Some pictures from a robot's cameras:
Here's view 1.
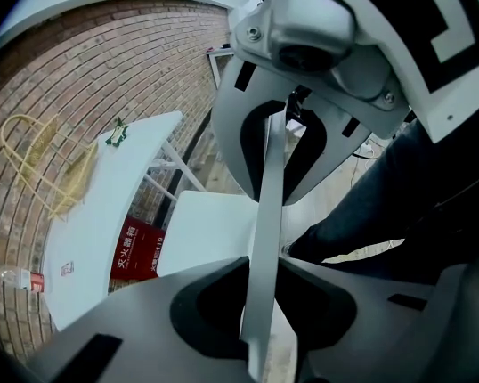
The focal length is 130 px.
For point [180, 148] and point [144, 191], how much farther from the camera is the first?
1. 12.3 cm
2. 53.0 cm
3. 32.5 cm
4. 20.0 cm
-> 3. 32.5 cm
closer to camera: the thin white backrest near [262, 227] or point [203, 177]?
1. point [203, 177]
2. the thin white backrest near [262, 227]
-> 2. the thin white backrest near [262, 227]
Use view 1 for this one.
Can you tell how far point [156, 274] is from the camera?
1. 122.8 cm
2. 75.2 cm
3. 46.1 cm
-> 2. 75.2 cm
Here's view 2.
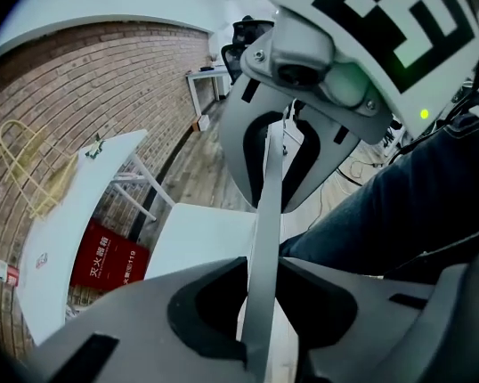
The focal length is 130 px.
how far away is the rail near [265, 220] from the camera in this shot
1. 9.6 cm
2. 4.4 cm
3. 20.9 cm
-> 1. 9.6 cm
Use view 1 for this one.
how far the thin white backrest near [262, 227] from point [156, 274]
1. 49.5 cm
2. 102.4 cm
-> 2. 102.4 cm
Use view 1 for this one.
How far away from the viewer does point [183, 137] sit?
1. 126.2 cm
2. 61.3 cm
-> 1. 126.2 cm
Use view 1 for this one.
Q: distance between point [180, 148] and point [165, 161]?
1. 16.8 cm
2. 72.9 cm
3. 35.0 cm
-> 2. 72.9 cm
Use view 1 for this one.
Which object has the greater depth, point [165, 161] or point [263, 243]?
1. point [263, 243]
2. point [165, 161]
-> 2. point [165, 161]
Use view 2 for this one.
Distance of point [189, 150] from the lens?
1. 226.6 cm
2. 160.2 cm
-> 2. 160.2 cm
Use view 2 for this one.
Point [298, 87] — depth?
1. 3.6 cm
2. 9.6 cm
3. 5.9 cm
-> 3. 5.9 cm
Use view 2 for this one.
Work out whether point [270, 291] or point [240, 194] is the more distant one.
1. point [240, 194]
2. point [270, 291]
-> 1. point [240, 194]
